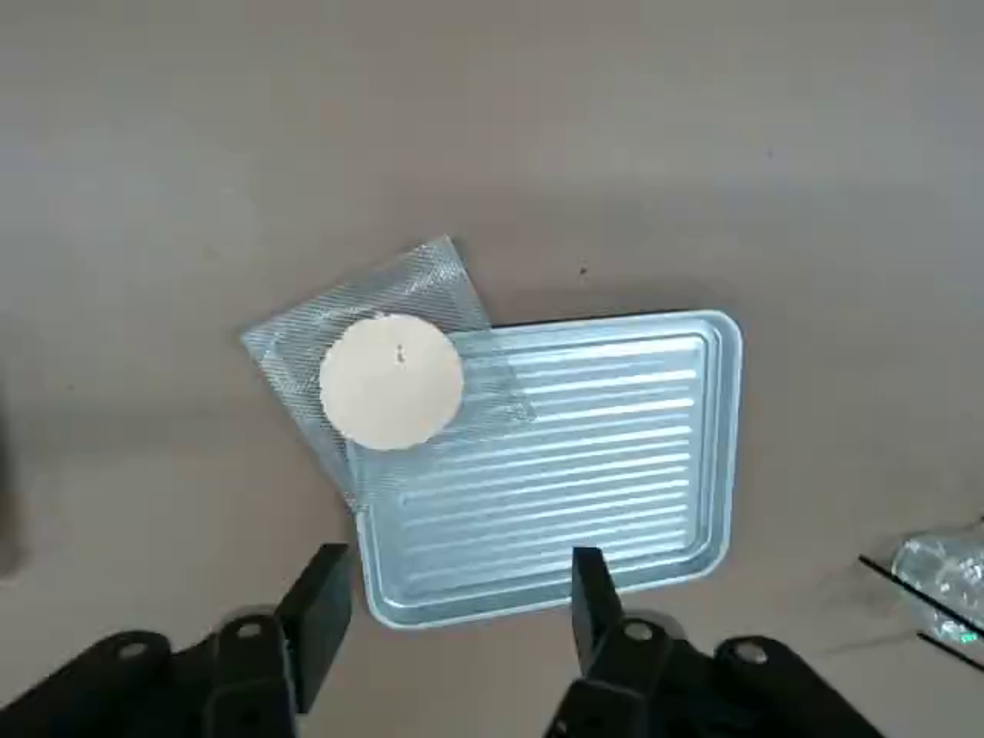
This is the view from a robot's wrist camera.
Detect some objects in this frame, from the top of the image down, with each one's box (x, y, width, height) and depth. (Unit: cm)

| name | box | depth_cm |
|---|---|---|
| clear mesh sheet | [241, 237, 291, 273] | 35.3 |
| metal ribbed tray | [357, 311, 384, 316] | 40.8 |
| white round disc | [320, 315, 143, 135] | 35.1 |

